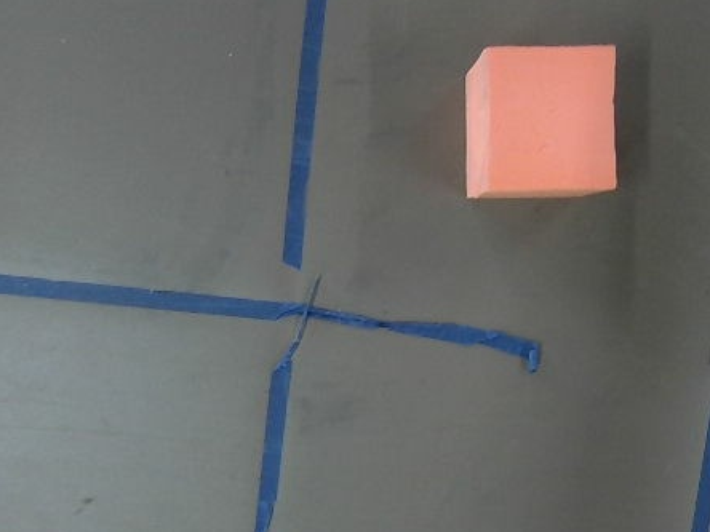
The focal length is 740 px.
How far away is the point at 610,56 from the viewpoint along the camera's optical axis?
322 millimetres

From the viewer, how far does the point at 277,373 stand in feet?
1.280

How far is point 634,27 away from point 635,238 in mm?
108

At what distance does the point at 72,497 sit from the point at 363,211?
21.4 cm

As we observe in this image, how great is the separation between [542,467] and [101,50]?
312mm

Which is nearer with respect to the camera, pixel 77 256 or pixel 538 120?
pixel 538 120

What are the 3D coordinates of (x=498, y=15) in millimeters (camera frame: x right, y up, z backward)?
(73, 127, -379)

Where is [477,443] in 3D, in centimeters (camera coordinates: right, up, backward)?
(6.6, -9.5, -39.2)

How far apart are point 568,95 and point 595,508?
22.3 cm

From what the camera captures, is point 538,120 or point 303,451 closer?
point 538,120

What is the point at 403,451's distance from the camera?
0.392m

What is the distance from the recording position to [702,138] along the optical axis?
38.1 centimetres

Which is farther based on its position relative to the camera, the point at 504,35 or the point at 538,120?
the point at 504,35

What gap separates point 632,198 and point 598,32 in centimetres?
8.7

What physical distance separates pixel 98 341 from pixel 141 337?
22 mm

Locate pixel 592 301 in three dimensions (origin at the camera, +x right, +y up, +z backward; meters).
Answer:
(0.126, -0.019, -0.386)

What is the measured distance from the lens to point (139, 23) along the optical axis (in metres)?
0.380

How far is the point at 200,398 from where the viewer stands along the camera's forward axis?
391 millimetres

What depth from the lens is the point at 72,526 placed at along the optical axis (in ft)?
1.300

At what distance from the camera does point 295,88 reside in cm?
38.1

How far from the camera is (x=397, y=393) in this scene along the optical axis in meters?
0.390
